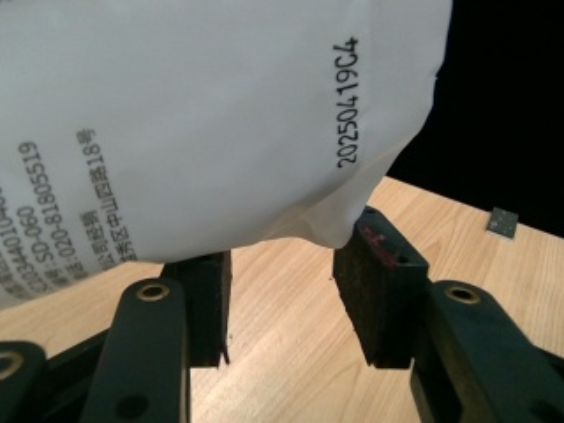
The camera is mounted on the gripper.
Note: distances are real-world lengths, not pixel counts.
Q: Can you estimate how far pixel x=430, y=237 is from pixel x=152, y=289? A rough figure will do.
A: About 11 inches
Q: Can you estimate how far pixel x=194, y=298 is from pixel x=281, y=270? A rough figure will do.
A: About 7 inches
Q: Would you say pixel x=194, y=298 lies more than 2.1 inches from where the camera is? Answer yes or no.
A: Yes
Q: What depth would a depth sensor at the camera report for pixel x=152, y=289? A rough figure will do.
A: About 3 inches
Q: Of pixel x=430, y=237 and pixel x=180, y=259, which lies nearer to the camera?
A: Pixel x=180, y=259
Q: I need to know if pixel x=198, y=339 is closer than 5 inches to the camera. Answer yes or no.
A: Yes
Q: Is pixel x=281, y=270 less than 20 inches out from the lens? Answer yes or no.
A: Yes
